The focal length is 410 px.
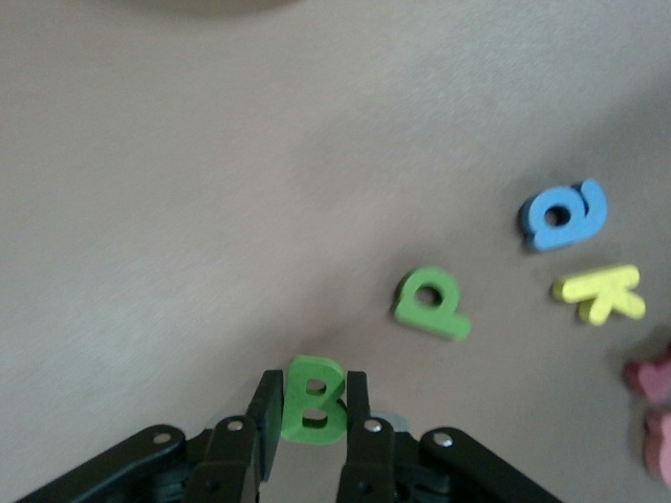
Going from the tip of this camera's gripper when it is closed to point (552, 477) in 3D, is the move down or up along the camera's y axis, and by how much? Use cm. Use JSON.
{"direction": "down", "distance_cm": 3.8}

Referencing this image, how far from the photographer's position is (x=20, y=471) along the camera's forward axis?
0.577 feet

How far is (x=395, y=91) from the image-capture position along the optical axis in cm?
16.9

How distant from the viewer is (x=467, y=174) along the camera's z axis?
0.172m

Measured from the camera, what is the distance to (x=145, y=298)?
0.565ft

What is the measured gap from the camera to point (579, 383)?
0.590ft

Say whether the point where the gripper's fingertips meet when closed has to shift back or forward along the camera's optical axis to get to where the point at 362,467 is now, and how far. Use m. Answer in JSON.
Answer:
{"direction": "back", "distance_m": 0.072}

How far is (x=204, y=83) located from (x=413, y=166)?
9.3cm

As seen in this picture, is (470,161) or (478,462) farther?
(470,161)

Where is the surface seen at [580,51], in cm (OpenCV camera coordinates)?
(10.2, -8.6, 17.0)

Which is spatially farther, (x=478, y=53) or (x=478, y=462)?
(x=478, y=53)

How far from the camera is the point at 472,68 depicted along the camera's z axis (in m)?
0.169

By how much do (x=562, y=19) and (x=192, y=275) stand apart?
7.44 inches

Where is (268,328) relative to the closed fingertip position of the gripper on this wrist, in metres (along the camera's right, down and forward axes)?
(-0.020, -0.031, 0.010)

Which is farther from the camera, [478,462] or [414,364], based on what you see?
[414,364]

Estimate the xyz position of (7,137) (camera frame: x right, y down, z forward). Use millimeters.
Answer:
(-136, -49, 166)

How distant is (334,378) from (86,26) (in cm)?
17.3

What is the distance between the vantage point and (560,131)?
0.563 ft

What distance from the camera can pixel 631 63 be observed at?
0.170 meters

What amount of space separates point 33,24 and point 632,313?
275mm

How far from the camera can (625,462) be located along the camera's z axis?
183mm

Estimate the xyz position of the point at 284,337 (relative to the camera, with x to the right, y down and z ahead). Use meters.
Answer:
(-0.023, 0.035, 0.175)

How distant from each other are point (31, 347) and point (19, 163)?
0.078 m

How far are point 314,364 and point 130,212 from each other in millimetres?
99

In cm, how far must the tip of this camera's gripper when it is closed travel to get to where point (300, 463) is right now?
3.4
